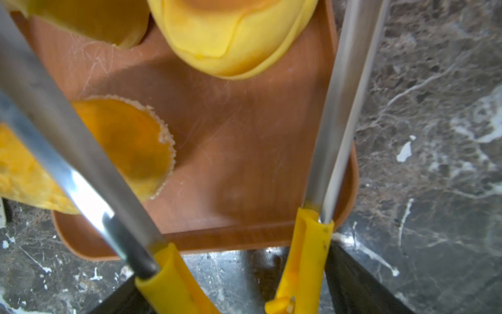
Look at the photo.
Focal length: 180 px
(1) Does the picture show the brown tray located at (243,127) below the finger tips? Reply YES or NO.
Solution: NO
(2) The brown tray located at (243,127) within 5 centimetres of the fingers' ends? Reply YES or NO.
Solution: NO
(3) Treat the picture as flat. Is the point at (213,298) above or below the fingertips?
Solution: below
